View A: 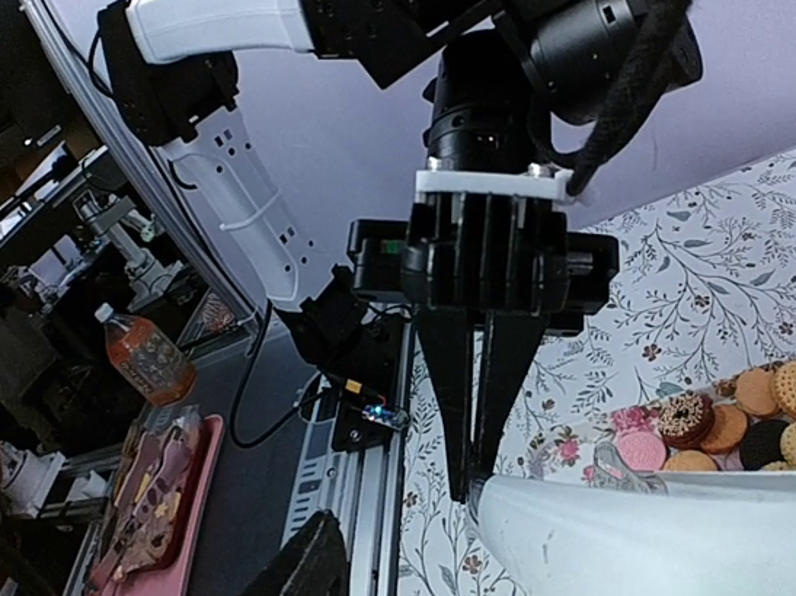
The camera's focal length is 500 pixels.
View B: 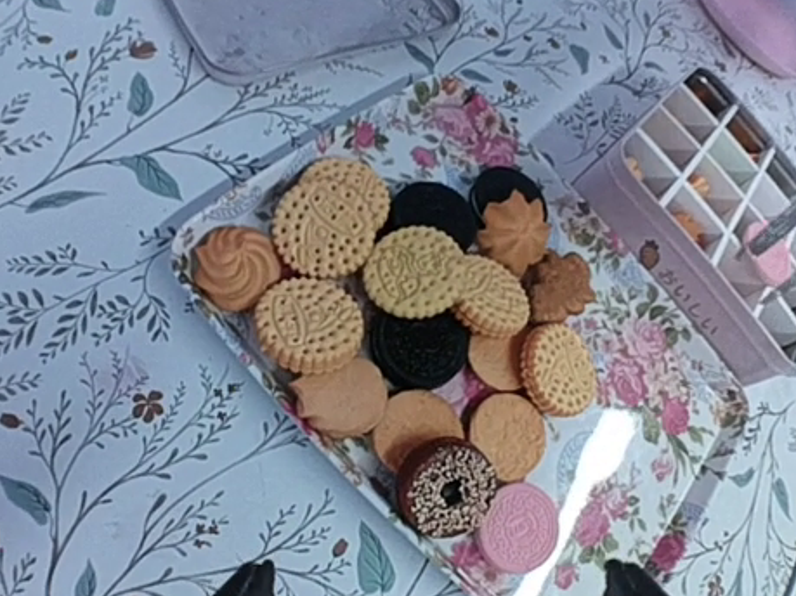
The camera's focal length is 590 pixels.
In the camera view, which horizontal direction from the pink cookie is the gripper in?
left
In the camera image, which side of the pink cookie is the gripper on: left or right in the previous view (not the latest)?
left
